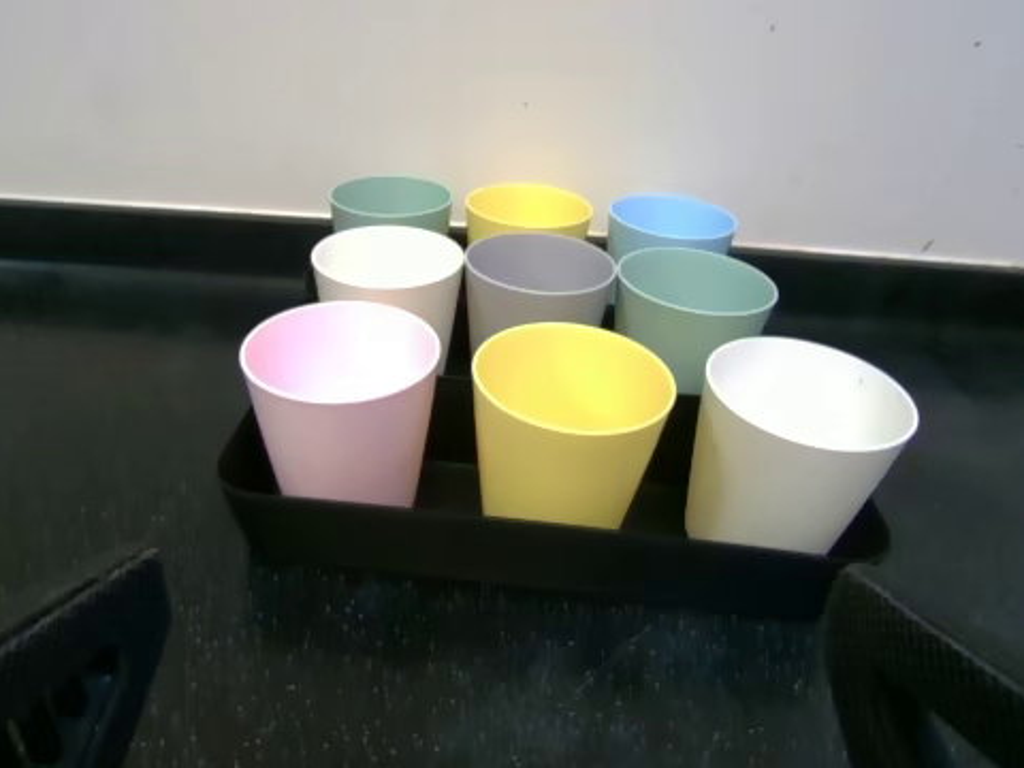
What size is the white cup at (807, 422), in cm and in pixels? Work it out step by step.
True size ≈ 8.4 cm
Edges: (790, 549), (818, 343)
Size in pixels = √((818 − 790)² + (549 − 343)²) = 208 px
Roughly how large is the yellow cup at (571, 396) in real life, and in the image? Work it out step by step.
True size ≈ 8.4 cm
Edges: (558, 521), (579, 325)
Size in pixels = √((579 − 558)² + (521 − 325)²) = 197 px
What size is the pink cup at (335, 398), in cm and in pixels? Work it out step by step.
True size ≈ 8.4 cm
Edges: (325, 499), (345, 301)
Size in pixels = √((345 − 325)² + (499 − 301)²) = 199 px
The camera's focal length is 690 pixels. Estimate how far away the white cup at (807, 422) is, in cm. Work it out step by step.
Depth = focal length × true size ÷ size in pixels = 690 × 8.4 ÷ 208 = 27.9 cm
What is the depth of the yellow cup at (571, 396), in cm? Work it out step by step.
Depth = focal length × true size ÷ size in pixels = 690 × 8.4 ÷ 197 = 29.4 cm
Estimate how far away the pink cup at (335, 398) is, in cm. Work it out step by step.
Depth = focal length × true size ÷ size in pixels = 690 × 8.4 ÷ 199 = 29.1 cm
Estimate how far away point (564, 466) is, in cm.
25.3
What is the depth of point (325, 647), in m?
0.259
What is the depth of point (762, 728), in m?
0.238
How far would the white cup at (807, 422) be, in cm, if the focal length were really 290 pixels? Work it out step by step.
Depth = focal length × true size ÷ size in pixels = 290 × 8.4 ÷ 208 = 11.7 cm
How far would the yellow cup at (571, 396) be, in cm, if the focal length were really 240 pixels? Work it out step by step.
Depth = focal length × true size ÷ size in pixels = 240 × 8.4 ÷ 197 = 10.2 cm
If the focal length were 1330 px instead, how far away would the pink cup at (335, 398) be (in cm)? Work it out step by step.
Depth = focal length × true size ÷ size in pixels = 1330 × 8.4 ÷ 199 = 56.1 cm
